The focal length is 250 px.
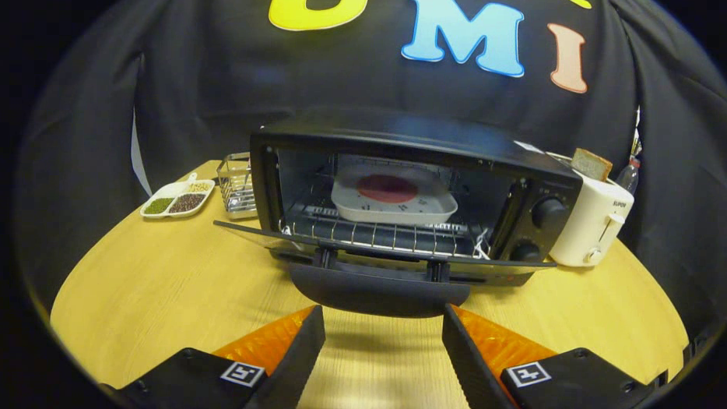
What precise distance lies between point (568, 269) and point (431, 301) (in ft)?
1.046

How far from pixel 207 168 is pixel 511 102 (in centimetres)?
91.1

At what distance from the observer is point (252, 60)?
56.7cm

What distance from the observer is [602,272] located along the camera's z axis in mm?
271

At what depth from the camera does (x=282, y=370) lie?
0.246ft

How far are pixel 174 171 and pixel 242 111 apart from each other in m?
0.346

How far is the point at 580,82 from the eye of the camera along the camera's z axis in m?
0.520

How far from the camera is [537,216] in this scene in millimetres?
204

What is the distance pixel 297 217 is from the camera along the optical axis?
308 millimetres

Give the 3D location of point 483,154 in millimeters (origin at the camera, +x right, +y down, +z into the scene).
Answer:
(99, -49, 193)

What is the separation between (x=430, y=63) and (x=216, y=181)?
0.642 metres

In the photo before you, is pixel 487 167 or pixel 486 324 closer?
pixel 486 324

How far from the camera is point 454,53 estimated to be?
0.549m

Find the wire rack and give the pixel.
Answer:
(383, 233)

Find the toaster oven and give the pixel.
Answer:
(414, 195)

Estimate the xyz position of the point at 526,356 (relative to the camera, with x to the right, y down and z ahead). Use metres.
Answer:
(0.065, 0.072, 0.071)

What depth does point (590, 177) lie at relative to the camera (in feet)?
0.984

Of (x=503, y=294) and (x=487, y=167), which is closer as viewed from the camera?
(x=487, y=167)

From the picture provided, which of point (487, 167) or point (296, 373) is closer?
point (296, 373)

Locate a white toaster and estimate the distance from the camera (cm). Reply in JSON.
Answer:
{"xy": [593, 223], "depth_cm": 24.7}

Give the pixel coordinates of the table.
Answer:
(149, 289)

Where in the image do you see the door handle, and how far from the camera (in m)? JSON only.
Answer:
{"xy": [377, 295], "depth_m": 0.143}
